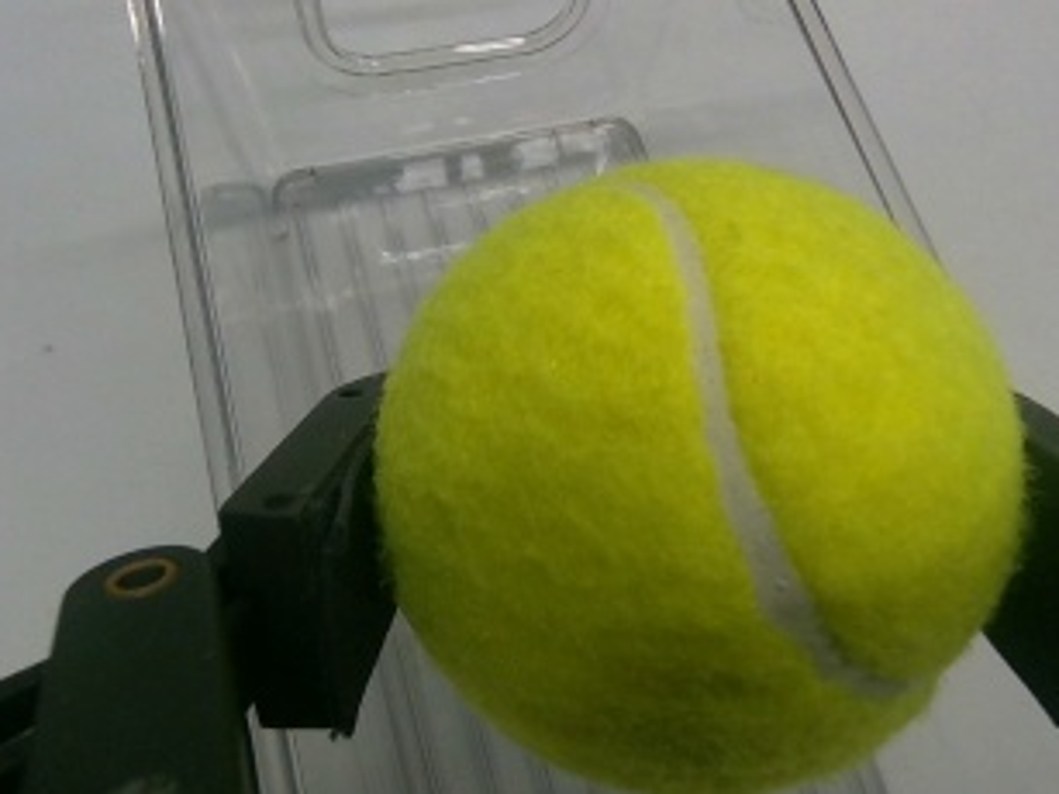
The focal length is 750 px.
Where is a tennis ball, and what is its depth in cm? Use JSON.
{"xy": [695, 467], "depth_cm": 6.0}
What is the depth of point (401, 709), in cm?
15.5
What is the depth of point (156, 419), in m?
0.165
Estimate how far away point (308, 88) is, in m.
0.190
